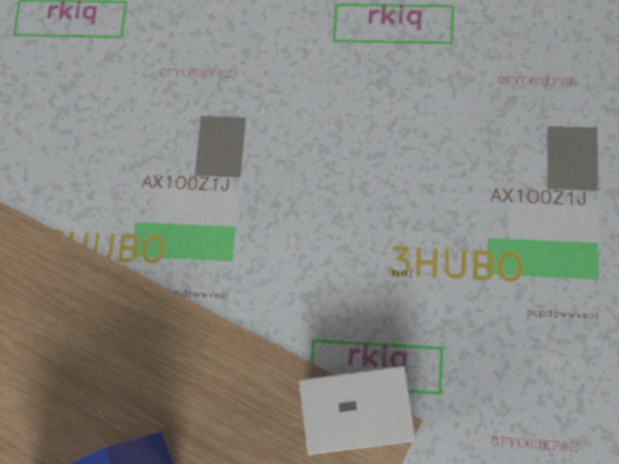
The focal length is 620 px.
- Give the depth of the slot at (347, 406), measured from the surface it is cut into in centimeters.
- 0.6cm
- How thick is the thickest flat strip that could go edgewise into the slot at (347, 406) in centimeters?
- 0.5cm
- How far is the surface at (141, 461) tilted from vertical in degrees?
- 0°
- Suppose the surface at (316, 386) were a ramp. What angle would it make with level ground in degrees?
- 0°
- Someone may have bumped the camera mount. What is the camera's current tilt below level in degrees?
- 76°
